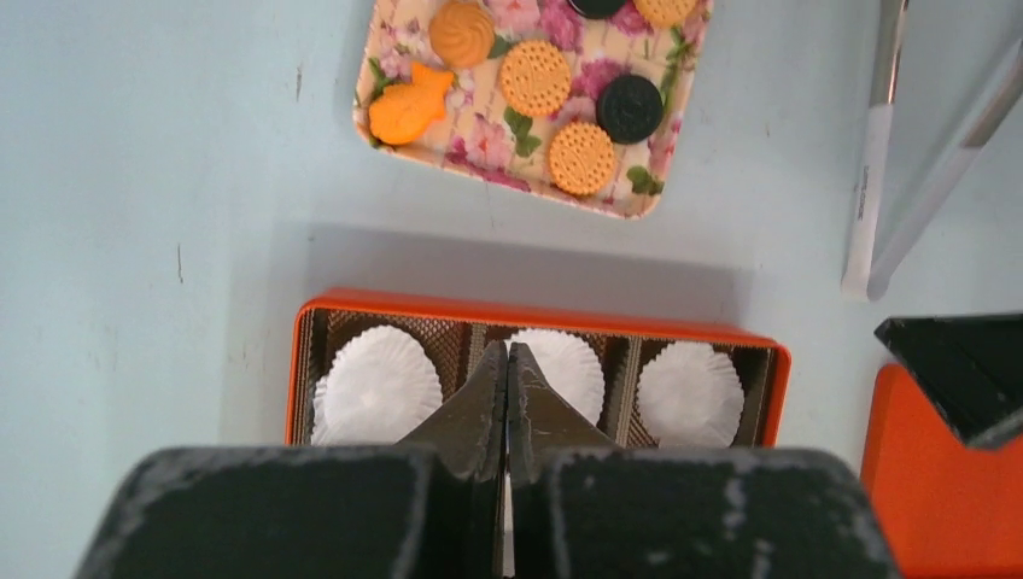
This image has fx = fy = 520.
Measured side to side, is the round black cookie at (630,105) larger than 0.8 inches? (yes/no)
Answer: Yes.
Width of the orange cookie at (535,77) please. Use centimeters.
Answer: 4.7 centimeters.
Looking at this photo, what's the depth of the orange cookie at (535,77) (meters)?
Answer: 0.339 meters.
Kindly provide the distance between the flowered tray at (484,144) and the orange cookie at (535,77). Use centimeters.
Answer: 5.4 centimeters.
